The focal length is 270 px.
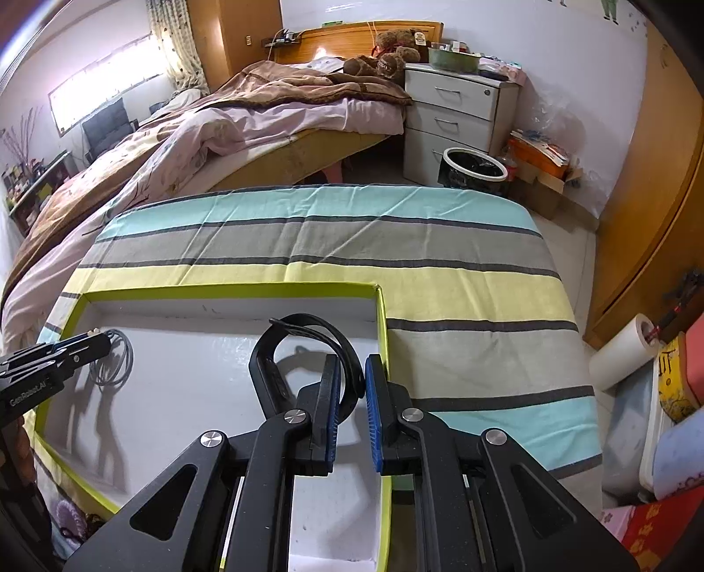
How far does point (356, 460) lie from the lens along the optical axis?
0.120 metres

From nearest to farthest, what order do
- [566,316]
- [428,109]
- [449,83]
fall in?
[566,316] < [449,83] < [428,109]

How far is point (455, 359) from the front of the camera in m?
0.151

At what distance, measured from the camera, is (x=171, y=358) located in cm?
15.8

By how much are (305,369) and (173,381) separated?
9.4 cm

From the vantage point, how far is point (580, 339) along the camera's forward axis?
0.483ft

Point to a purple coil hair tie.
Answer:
(73,519)

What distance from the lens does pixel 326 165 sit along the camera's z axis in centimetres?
89.1

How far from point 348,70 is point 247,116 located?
634 millimetres

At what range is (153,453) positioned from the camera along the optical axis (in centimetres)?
11.6

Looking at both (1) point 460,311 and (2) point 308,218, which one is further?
(2) point 308,218

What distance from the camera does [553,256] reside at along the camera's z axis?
34.95 inches

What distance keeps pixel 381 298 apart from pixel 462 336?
0.063 meters

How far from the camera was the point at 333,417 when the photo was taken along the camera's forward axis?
77 mm

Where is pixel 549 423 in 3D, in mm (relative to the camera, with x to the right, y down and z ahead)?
(119, 76, 115)

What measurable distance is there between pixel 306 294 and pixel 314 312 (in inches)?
0.56

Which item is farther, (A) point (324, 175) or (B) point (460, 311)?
(A) point (324, 175)

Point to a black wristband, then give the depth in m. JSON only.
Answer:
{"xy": [269, 370], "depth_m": 0.134}

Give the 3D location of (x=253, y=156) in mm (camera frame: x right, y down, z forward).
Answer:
(-280, -401, 675)
